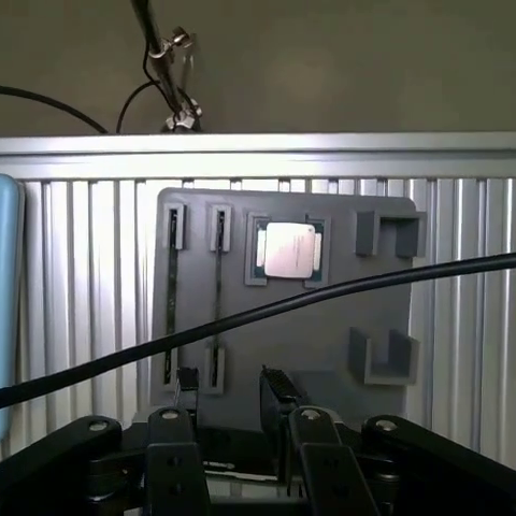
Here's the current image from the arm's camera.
The breadth of the square silver processor chip is about 0.039 m.
The camera depth at the square silver processor chip is 0.327 m.
